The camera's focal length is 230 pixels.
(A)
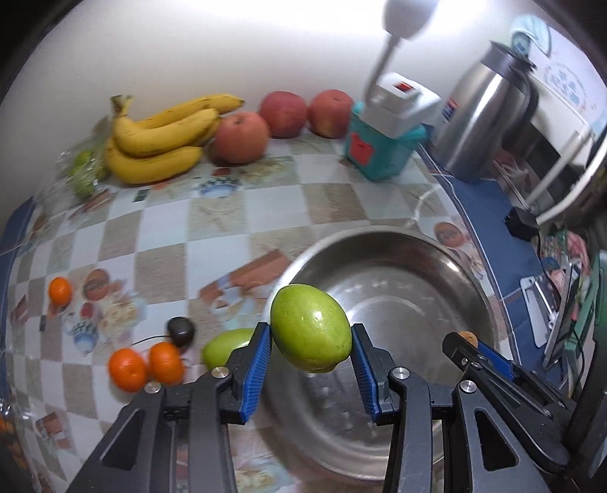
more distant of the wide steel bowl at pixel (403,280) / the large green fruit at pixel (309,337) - the wide steel bowl
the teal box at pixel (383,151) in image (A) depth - 24 cm
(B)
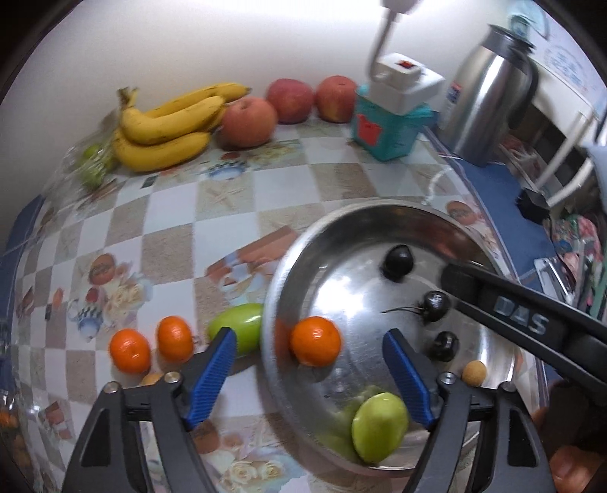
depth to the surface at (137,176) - 25 cm
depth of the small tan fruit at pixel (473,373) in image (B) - 15 cm
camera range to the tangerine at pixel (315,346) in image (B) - 15 cm
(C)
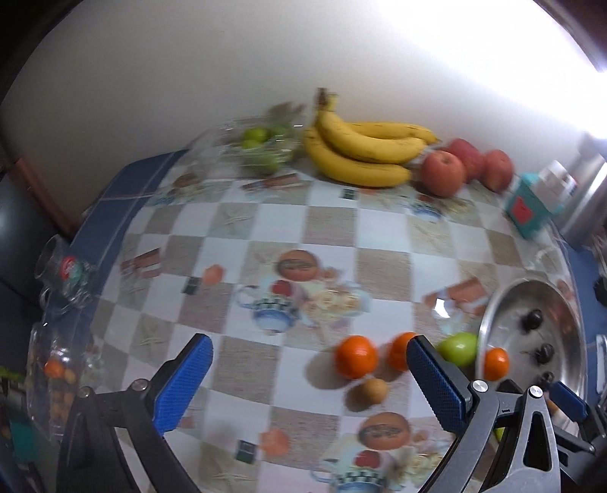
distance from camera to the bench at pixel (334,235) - 28 cm
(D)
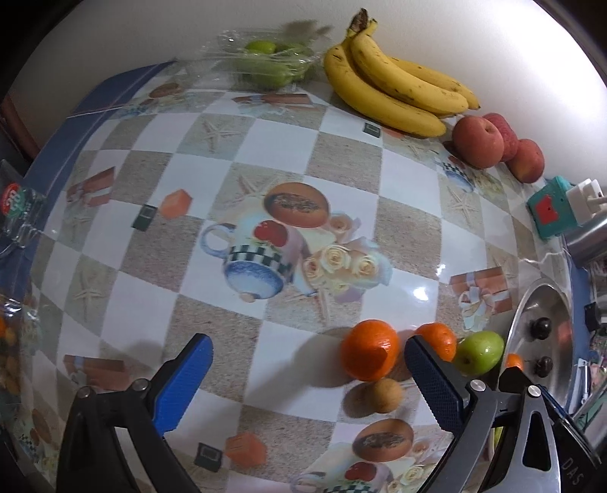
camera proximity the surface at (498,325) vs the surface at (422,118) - the surface at (498,325)
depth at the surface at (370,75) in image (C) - 29 cm
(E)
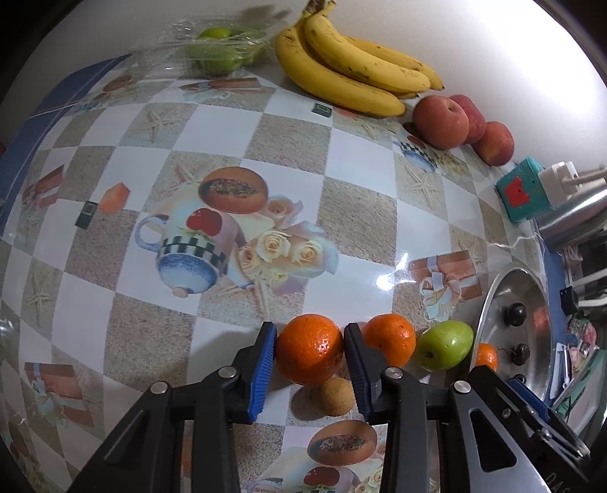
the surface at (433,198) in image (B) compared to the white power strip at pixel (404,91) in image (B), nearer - the white power strip at pixel (404,91) in image (B)
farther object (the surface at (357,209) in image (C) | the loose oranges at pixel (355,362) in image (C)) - the surface at (357,209) in image (C)
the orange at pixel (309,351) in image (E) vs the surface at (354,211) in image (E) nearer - the orange at pixel (309,351) in image (E)
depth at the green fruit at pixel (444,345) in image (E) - 13 cm
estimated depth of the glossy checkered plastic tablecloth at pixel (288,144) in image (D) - 20 cm
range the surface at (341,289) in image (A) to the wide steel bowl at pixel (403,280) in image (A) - 7 cm
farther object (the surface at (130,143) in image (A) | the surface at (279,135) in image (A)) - the surface at (279,135) in image (A)
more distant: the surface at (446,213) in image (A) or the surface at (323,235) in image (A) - the surface at (446,213) in image (A)
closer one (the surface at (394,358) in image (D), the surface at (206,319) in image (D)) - the surface at (394,358) in image (D)
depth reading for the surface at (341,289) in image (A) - 22 cm
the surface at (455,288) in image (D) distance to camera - 18 cm
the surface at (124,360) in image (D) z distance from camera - 13 cm
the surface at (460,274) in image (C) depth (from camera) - 24 cm
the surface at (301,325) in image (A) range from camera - 10 cm
